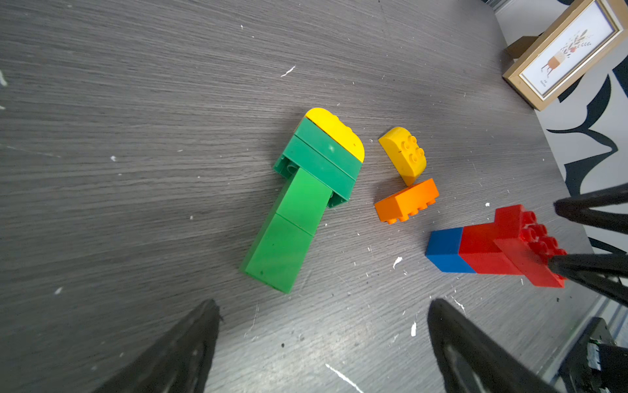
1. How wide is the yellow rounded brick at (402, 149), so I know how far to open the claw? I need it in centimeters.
3.4
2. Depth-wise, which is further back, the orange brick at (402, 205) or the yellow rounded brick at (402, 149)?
yellow rounded brick
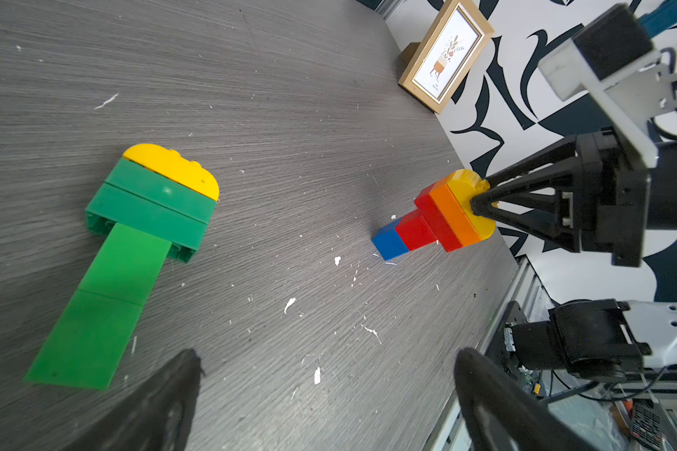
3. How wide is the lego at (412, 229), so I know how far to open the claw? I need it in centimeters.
3.4
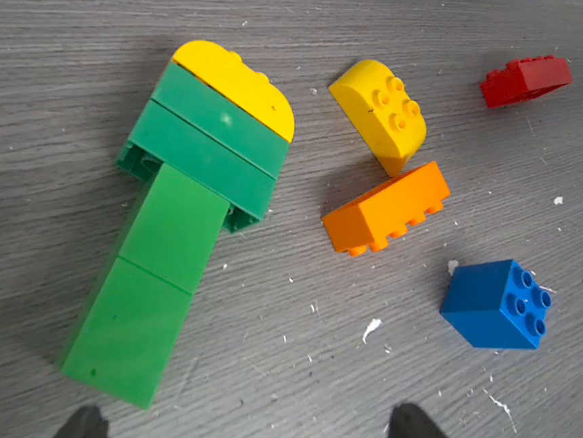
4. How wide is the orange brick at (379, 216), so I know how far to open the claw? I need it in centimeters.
2.8
